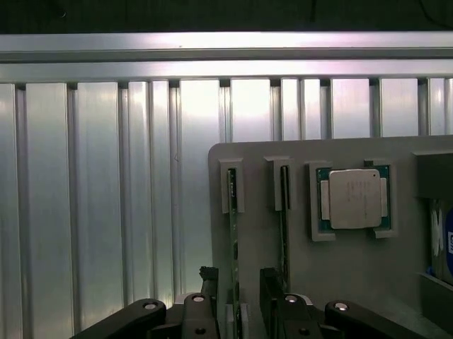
Q: Say the depth of the grey fixture plate. Use cm. Roughly is fine.
A: approx. 21 cm
Q: The square silver-topped processor less wide than 9 cm?
A: yep
Q: For this image, determine the depth of the square silver-topped processor. Use cm. Roughly is fine.
A: approx. 20 cm
